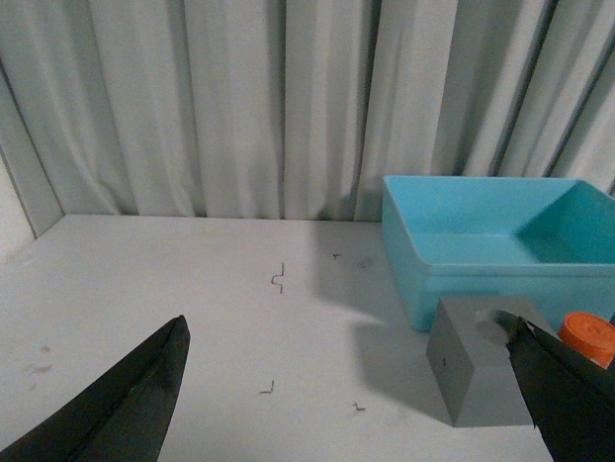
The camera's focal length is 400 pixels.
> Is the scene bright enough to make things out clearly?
Yes, the scene is evenly lit and clear, with soft shadows on the surface.
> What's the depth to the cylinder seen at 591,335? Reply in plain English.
Roughly 0.352 metres from the viewpoint.
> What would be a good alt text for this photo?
A robot gripper's view of a blue open container, a grey block and an orange round object on a pale surface in front of a light curtain.
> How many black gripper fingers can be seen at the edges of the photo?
Two black gripper fingers can be seen.
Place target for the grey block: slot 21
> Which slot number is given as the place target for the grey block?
Slot 21
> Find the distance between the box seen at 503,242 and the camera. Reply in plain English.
It's 0.639 metres away.
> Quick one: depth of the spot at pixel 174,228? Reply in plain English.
About 0.659 metres.
